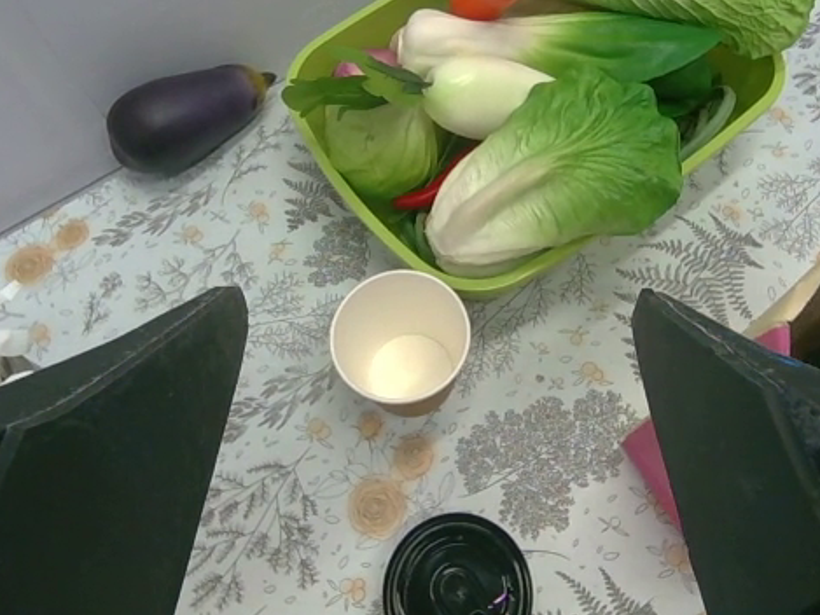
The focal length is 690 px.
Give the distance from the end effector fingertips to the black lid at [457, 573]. about 34.3 centimeters
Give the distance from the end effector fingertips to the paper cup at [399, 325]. about 35.4 centimeters
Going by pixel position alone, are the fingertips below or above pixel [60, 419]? above
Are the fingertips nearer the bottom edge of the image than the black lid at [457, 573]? no
